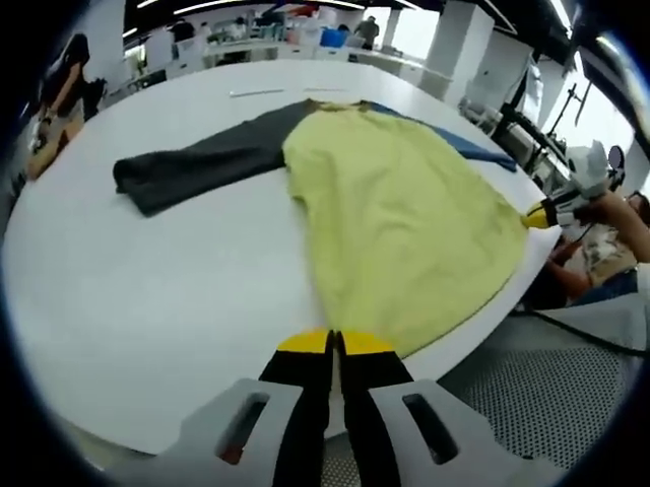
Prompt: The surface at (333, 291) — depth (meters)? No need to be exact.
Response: 0.15 meters

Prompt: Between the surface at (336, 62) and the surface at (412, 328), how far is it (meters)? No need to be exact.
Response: 1.13 meters

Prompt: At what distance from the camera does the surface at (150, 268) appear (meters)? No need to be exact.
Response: 0.15 meters

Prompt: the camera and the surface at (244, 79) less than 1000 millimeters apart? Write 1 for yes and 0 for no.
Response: 1

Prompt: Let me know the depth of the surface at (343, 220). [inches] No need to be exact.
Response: 7 inches

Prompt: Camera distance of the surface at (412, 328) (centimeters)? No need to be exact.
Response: 14 centimeters

